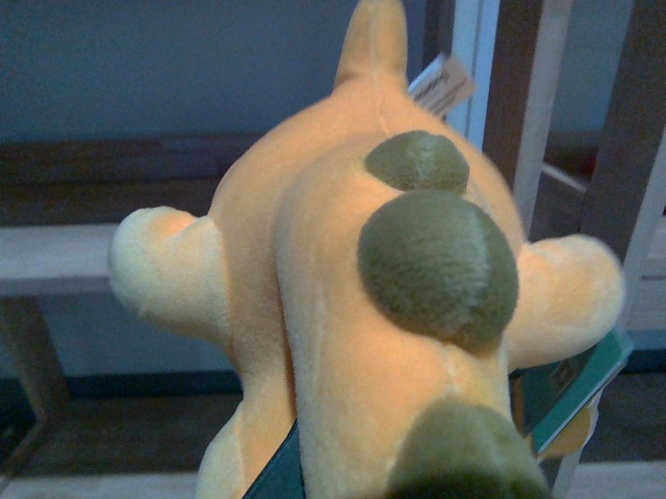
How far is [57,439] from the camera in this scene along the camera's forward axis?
0.679 meters

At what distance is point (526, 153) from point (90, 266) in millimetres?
338

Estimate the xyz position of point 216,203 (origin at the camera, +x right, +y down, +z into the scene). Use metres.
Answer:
(-0.037, -0.016, 0.134)

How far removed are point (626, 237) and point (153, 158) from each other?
54.6 cm

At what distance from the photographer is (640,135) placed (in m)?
0.302

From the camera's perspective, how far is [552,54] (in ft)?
0.828

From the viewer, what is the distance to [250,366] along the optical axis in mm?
114

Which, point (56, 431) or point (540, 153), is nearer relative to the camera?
point (540, 153)

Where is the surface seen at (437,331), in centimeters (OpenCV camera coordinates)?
(1.3, 1.0, 5.2)

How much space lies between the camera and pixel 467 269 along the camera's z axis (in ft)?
0.159

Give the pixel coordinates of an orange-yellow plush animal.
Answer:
(343, 311)

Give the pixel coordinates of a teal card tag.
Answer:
(572, 384)

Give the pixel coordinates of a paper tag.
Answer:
(441, 88)

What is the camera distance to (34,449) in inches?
26.14

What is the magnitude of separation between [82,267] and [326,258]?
0.328 meters

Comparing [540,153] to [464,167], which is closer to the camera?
[464,167]

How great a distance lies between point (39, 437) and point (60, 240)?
0.500m

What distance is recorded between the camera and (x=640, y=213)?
31.0cm

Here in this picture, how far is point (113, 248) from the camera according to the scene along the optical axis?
0.442 ft

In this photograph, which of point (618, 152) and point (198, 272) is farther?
point (618, 152)
